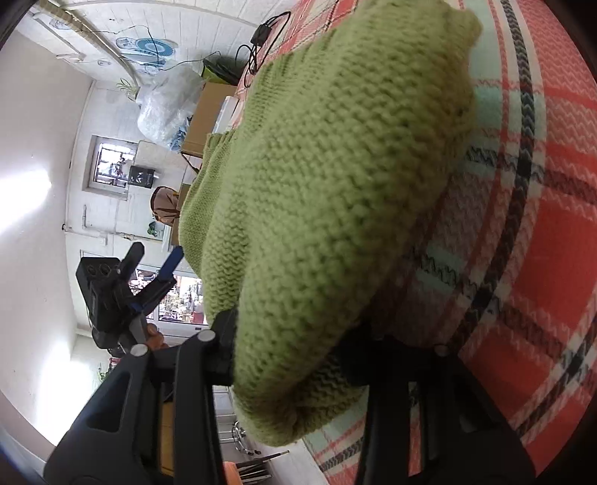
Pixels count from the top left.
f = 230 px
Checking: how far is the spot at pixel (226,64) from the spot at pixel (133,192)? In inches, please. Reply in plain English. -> Roughly 58.2 in in a straight line.
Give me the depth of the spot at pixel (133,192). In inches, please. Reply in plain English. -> Depth: 66.1 in.
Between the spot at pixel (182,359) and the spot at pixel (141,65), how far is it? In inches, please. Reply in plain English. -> The distance is about 60.8 in.
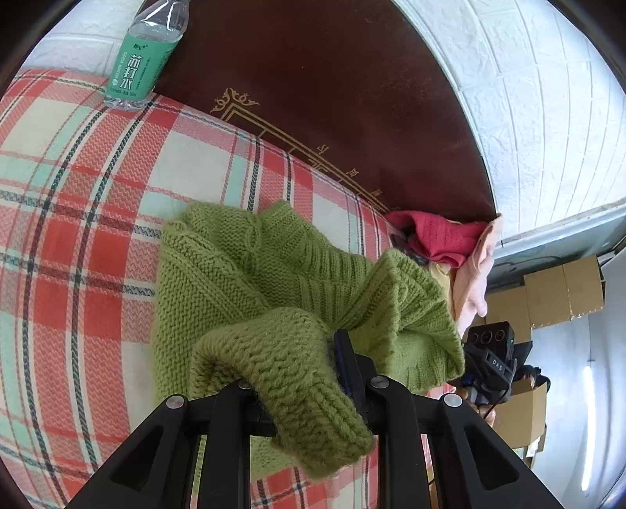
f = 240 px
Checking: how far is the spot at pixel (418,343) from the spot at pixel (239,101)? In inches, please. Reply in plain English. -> Roughly 12.7 in in a straight line.
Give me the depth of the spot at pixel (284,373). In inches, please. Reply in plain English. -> Depth: 3.2 in.
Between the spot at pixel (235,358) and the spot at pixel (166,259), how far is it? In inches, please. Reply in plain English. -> The distance is about 4.0 in.
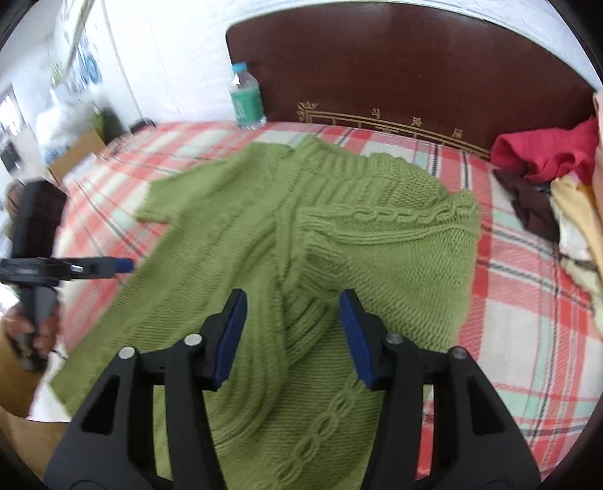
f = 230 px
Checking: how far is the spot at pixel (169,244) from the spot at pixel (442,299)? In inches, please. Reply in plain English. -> Roughly 10.5 in in a straight line.
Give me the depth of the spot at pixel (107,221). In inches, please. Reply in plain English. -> Depth: 13.3 in.
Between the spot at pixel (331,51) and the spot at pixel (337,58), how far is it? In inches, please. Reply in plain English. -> The distance is about 0.7 in.
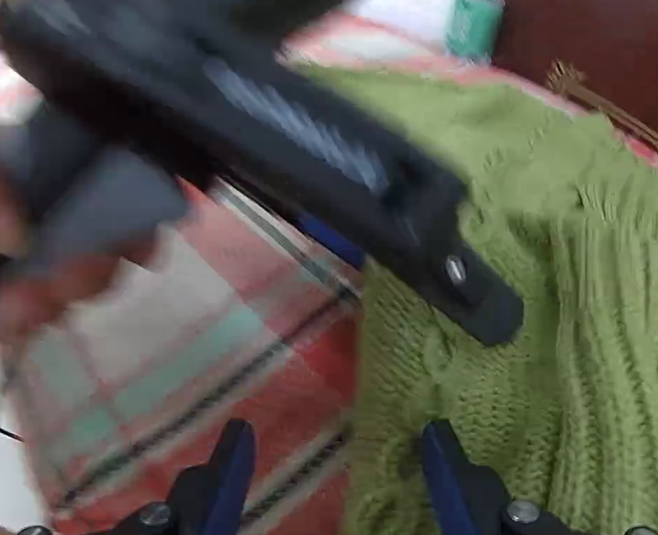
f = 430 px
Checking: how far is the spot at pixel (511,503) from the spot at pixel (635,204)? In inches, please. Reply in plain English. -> Roughly 9.4 in in a straight line.
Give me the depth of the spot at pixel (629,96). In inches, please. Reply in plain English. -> Depth: 15.6 in.
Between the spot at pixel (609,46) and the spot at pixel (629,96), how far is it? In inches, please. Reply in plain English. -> The distance is about 2.6 in.
